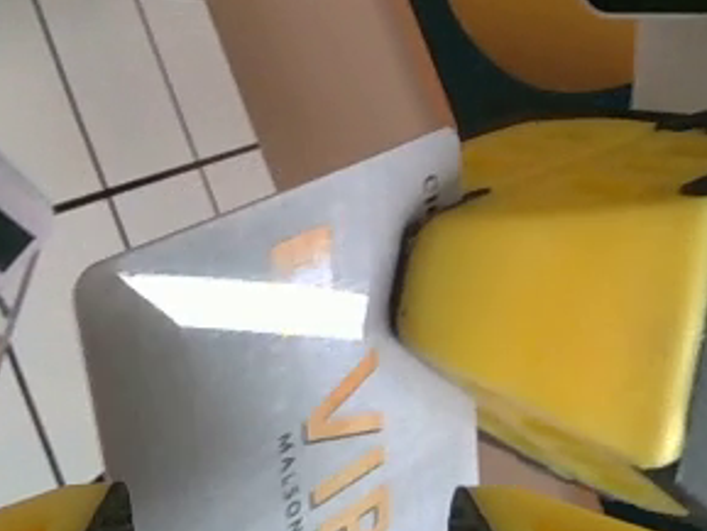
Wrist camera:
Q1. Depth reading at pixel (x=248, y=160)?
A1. 578 millimetres

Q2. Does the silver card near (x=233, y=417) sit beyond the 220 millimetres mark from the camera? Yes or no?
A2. no

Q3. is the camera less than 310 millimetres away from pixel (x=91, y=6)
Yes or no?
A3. no

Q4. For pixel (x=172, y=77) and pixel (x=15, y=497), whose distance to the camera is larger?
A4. pixel (x=172, y=77)

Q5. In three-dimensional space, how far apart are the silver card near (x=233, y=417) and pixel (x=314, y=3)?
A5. 569 millimetres

